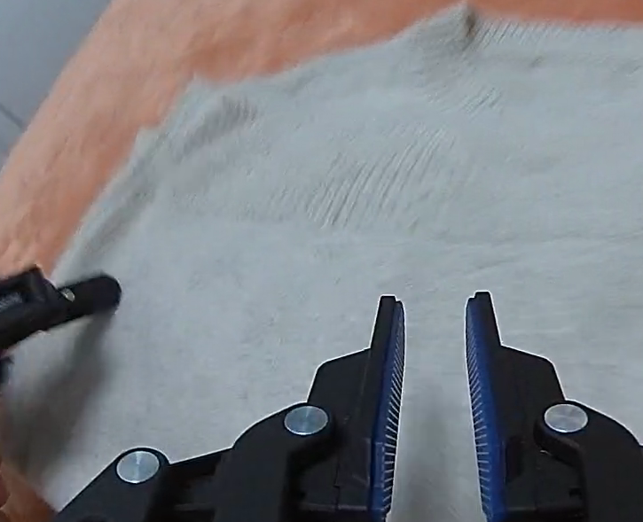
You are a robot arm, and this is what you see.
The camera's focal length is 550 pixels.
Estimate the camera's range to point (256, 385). 0.211 metres.
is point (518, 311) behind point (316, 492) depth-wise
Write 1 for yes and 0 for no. 1
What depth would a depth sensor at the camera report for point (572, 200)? 0.183 metres.
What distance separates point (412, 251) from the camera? 0.209 metres.
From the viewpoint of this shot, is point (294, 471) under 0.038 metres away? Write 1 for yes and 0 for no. 0
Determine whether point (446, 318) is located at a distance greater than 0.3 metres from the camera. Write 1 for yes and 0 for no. 0
